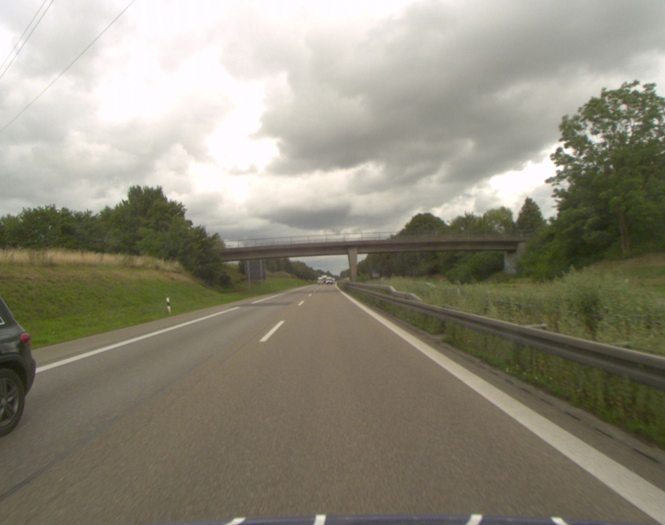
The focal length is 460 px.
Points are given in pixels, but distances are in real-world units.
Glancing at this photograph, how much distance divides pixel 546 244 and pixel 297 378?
55.2 metres

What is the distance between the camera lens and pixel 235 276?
258ft

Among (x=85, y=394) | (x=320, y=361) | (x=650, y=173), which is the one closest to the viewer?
(x=85, y=394)

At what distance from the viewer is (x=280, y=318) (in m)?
20.0

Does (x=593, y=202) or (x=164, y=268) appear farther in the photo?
(x=164, y=268)

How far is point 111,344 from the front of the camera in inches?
517

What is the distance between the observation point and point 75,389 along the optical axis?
24.1 feet

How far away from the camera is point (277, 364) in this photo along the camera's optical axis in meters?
9.11

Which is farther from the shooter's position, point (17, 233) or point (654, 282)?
point (17, 233)

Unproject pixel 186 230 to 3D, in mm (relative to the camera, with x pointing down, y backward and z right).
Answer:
(-3451, -50988, -16231)

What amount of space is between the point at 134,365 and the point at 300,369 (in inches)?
144

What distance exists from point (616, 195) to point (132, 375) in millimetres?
34099

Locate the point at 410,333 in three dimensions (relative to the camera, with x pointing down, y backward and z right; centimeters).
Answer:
(217, -1404, 236)

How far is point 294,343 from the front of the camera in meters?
12.1

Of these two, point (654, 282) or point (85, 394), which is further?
point (654, 282)

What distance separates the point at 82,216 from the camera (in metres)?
61.7

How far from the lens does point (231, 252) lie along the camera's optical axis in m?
65.4

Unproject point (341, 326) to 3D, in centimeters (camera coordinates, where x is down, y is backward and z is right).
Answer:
(229, -1633, 31)

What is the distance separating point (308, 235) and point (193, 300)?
95.1 ft

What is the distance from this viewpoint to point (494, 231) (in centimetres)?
7682

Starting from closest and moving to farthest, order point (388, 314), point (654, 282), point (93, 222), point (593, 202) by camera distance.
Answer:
point (388, 314) → point (654, 282) → point (593, 202) → point (93, 222)

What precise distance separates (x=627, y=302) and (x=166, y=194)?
5723 centimetres

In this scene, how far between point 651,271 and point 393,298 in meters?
19.8
